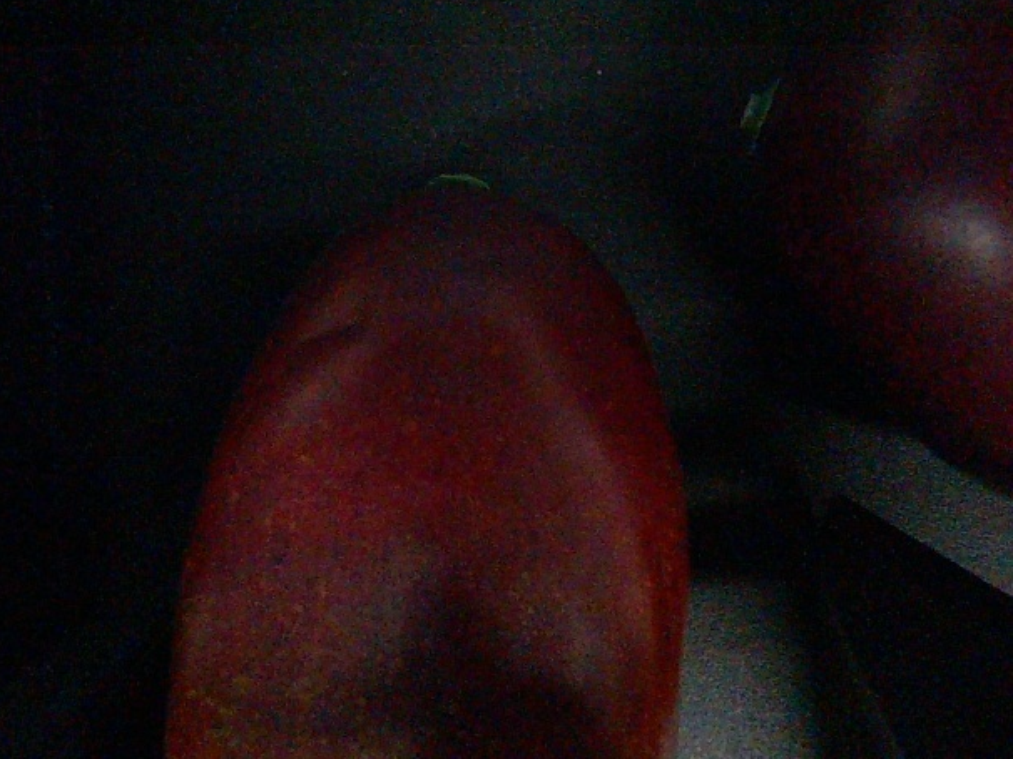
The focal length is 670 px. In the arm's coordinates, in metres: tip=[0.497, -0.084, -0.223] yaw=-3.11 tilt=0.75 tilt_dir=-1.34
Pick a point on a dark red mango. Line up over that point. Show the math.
Dark red mango: at (430, 492)
Going straight down, the gripper lands at: (531, 514)
Gap right in the image: about -0.005 m
Gap up in the image: about 0.003 m
Image right, in the arm's axes = (cos(yaw), sin(yaw)) = (cos(-3.11), sin(-3.11)) = (-1.000, -0.032)
Image up, in the arm's axes = (-sin(yaw), cos(yaw)) = (0.032, -1.000)
Move = gap right * image right + gap up * image up = -0.005 * (-1.000, -0.032) + 0.003 * (0.032, -1.000) = (0.005, -0.003) m
Target = tip + move = (0.497, -0.084) + (0.005, -0.003) = (0.502, -0.087) m
Length of the move = sqrt(0.005^2 + (-0.003)^2) = 0.006 m
Lined up already (within 0.02 m)? 0.006 < 0.02, so yes
